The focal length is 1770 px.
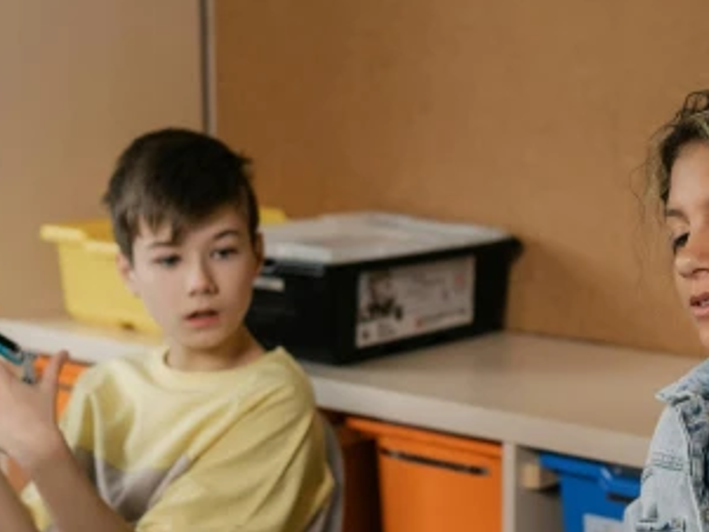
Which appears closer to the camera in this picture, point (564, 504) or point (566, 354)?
point (564, 504)

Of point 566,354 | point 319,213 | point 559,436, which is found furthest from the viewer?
point 319,213

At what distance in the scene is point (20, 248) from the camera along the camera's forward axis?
300 cm

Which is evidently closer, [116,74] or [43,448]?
[43,448]

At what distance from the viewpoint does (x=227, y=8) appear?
3271 millimetres

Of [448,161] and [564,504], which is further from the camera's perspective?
[448,161]

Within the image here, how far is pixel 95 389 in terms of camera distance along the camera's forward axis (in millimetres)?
2158

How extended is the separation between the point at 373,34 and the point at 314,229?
414 mm

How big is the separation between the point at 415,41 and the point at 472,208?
301mm

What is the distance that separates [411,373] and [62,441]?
82cm

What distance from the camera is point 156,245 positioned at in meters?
2.04

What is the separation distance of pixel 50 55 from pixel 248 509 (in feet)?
4.25

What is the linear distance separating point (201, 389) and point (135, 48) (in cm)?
124

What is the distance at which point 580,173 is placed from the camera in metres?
2.79

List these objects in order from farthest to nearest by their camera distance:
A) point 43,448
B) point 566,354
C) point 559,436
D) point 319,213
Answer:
point 319,213 → point 566,354 → point 559,436 → point 43,448

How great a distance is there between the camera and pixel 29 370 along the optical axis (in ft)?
6.14

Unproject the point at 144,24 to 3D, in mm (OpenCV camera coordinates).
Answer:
(-369, -426, 3179)

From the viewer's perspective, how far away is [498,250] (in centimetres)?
287

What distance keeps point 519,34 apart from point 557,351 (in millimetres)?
522

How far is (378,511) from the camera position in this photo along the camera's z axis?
262cm

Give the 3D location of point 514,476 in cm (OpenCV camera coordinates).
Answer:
(21, 27, 228)

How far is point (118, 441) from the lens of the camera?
2110 mm

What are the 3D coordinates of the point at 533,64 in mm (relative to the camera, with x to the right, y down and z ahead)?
(287, -323, 2833)
